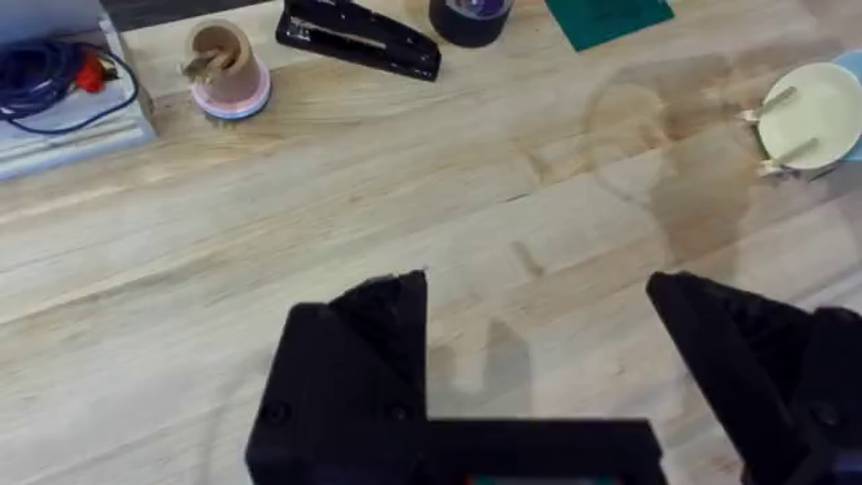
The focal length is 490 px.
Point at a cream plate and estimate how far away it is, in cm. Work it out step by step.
Position in the image: (815, 120)
Edge pixels: (810, 65), (810, 169)
Span in pixels = 169 - 65 = 104 px
Actual span ≈ 11.4 cm
Depth = focal length × actual span / span in pixels = 490 × 11.4 / 104 = 53.7 cm
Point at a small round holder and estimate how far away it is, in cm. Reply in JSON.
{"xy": [226, 70], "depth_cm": 45.2}
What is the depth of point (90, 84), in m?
0.452
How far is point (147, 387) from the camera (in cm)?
43.3
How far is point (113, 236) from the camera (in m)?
0.466
